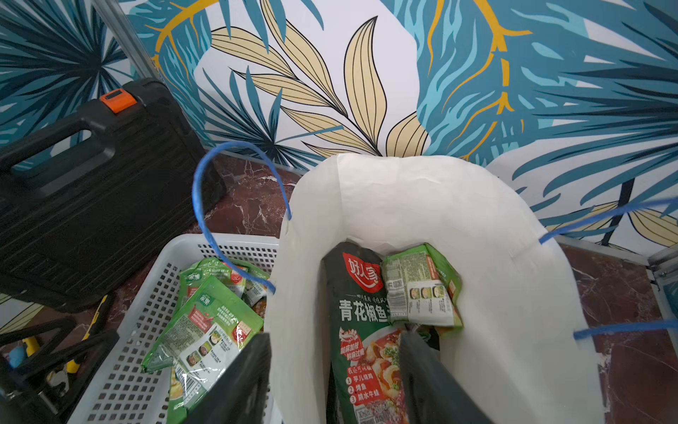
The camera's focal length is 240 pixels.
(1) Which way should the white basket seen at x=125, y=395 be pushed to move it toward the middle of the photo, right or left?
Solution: right
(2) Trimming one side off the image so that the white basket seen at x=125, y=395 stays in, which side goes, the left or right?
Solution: right
